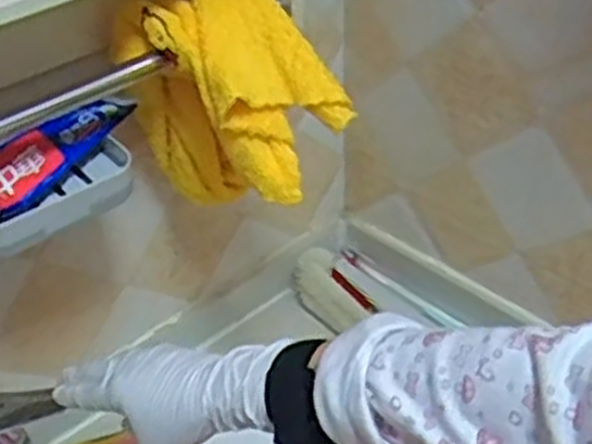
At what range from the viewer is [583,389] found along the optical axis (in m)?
0.382

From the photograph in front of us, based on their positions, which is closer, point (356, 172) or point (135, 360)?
point (135, 360)

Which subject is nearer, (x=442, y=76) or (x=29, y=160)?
(x=29, y=160)

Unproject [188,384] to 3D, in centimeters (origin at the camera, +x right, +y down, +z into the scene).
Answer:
(-6.7, 10.1, 52.2)

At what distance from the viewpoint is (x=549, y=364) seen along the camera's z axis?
39.3cm

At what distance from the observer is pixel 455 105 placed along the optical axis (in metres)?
0.796

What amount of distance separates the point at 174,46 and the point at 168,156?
140mm

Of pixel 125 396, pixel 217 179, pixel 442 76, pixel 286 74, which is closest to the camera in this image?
pixel 125 396

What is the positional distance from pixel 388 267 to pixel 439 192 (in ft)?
0.451

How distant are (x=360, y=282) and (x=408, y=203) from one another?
110mm

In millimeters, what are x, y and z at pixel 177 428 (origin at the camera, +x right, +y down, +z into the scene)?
(-74, 128, 520)

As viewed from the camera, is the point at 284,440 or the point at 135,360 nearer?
the point at 284,440

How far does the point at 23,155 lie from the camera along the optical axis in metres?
0.588

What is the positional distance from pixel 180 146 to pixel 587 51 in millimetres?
334

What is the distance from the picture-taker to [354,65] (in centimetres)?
86.9

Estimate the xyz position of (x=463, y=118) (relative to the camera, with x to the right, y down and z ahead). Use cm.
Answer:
(15.8, -9.8, 79.4)

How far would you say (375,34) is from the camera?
0.834 m

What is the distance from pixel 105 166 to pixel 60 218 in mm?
62

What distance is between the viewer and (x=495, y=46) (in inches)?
28.60

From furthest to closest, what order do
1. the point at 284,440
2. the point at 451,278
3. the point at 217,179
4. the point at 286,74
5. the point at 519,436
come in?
the point at 451,278
the point at 217,179
the point at 286,74
the point at 284,440
the point at 519,436

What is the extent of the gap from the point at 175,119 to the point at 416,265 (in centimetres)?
37.6

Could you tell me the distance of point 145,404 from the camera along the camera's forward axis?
1.748 ft

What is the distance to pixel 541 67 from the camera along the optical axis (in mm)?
704
